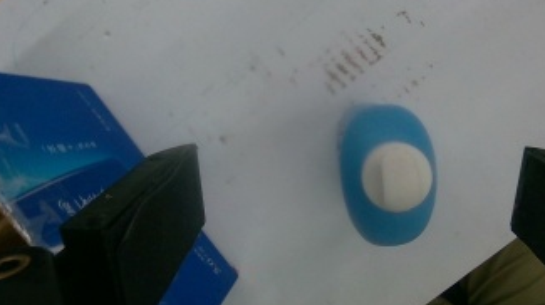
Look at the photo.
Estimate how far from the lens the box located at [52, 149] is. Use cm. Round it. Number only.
26
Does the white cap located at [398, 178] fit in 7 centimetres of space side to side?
Yes.
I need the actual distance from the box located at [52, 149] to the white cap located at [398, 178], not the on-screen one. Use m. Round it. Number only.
0.25
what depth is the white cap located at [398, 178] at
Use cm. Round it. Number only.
16
